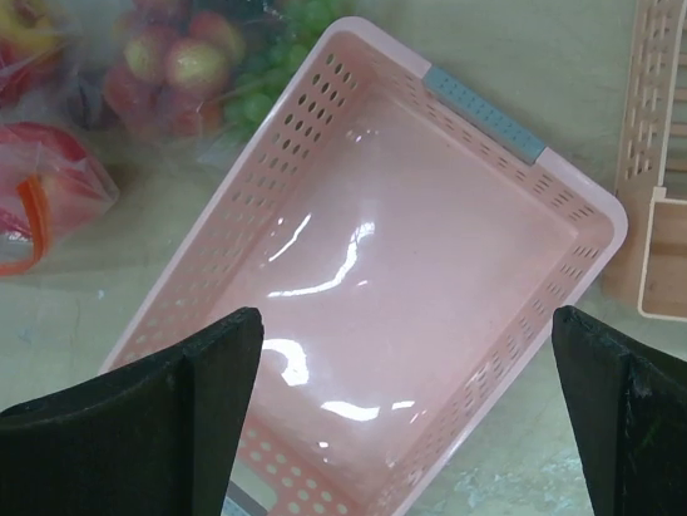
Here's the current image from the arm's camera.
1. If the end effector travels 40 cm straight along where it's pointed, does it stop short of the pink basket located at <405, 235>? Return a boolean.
False
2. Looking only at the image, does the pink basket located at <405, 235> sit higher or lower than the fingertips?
Higher
